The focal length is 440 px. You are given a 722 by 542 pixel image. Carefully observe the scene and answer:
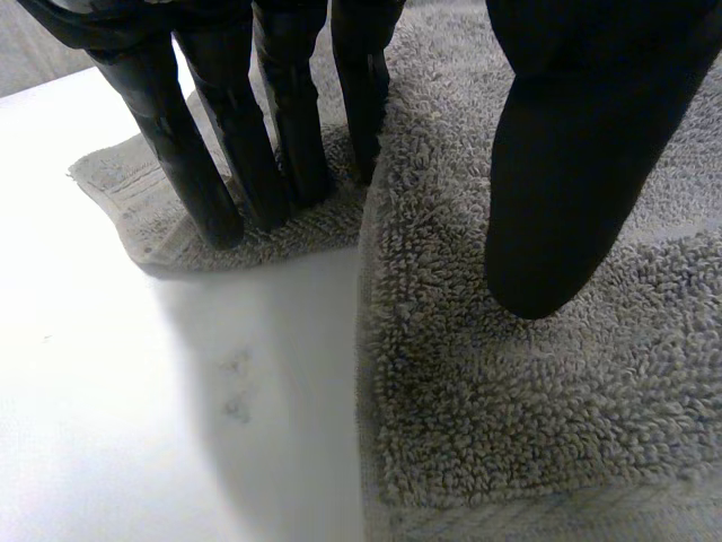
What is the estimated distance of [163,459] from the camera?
246 mm

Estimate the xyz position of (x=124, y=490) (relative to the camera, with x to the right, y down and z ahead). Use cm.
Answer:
(-12.9, 11.7, 23.8)

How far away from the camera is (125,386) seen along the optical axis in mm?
274

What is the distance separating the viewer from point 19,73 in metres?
0.570

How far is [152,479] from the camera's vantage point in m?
0.240

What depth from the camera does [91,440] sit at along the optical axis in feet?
0.841

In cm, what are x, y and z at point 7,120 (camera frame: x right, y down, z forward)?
(-38.8, -16.9, 48.1)

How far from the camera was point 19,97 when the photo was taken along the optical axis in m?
0.530

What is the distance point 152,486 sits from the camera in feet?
0.780

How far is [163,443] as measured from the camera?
0.825 ft

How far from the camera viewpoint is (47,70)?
1.920 ft
